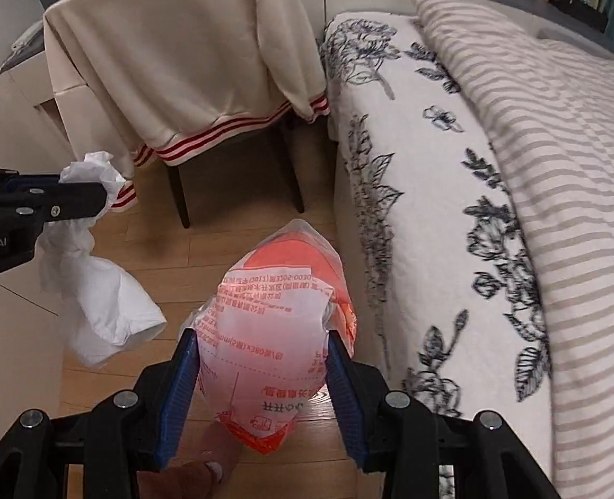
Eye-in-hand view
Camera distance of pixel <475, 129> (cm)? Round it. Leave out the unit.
42
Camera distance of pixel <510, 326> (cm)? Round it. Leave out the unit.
30
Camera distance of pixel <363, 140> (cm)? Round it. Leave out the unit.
48
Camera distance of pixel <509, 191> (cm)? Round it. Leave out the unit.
37
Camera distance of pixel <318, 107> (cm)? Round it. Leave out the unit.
62
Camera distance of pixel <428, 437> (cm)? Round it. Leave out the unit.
6
